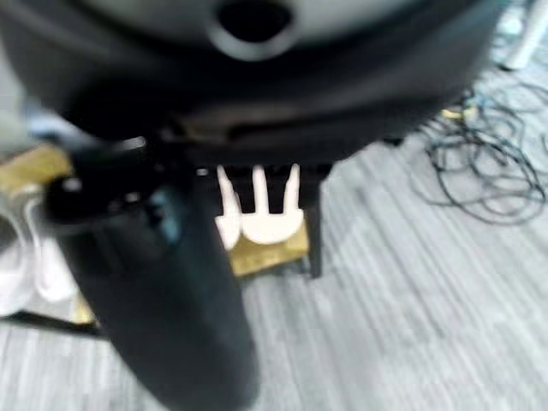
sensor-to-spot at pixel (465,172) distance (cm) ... 61.1
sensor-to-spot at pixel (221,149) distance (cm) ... 6.2
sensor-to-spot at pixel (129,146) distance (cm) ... 5.8
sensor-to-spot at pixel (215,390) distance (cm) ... 8.6
